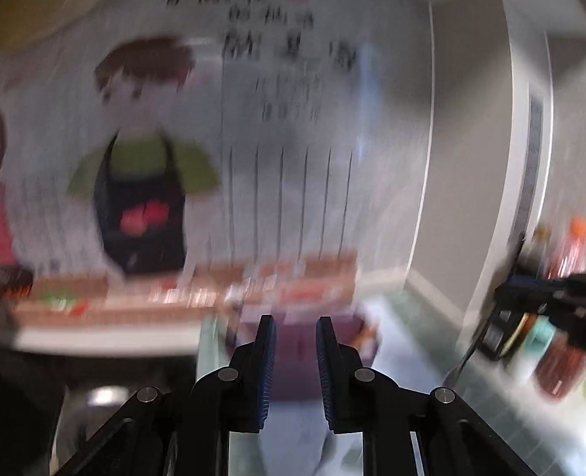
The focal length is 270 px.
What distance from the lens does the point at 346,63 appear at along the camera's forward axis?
376 millimetres

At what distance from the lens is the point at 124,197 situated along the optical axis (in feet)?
1.195

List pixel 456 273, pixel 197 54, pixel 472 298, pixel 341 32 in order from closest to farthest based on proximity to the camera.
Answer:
1. pixel 197 54
2. pixel 341 32
3. pixel 472 298
4. pixel 456 273

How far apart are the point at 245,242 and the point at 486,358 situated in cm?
50.0

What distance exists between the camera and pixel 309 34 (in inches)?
13.44

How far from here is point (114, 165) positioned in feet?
1.117

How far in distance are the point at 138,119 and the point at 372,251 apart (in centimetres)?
49.5

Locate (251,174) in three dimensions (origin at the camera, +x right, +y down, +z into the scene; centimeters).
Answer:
(-6.5, -10.1, 41.2)

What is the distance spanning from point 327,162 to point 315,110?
0.092 metres

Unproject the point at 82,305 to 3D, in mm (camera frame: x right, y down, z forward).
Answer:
(-418, 126, 393)

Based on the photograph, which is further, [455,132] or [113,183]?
[455,132]

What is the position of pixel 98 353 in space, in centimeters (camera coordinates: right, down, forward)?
(-35.2, 20.2, 35.0)

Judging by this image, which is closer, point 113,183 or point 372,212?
point 113,183

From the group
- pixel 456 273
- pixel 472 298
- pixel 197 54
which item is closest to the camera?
pixel 197 54

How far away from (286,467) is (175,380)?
0.684 feet

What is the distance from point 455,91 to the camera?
37.7 cm

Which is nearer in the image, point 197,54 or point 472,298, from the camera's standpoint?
point 197,54

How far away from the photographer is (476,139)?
1.176 feet

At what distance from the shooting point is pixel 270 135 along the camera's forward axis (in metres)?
0.396

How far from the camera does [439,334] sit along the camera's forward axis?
0.435 m

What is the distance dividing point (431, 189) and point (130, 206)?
0.562 m

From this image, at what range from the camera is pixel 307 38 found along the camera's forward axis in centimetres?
34.3

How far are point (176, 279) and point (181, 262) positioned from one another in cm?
3.5
